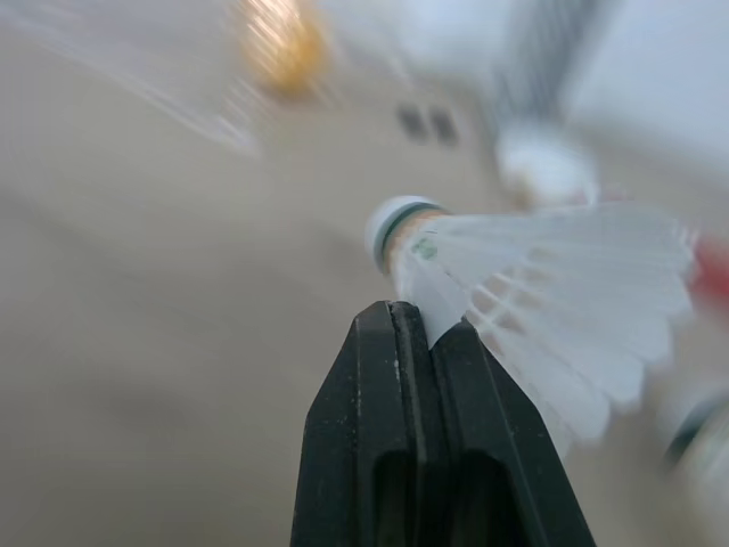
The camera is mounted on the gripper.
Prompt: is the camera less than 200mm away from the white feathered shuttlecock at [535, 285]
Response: Yes.

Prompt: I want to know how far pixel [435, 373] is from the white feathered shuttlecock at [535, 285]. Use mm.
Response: Approx. 66mm.

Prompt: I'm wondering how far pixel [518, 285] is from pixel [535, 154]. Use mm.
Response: Approx. 245mm.

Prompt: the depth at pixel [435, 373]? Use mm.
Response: Approx. 68mm.

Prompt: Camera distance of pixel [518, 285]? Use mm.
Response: Approx. 121mm.

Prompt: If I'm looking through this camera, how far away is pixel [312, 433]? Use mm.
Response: Approx. 61mm.

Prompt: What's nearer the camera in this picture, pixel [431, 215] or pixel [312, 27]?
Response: Pixel [431, 215].

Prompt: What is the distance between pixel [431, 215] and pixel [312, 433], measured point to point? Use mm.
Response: Approx. 79mm.

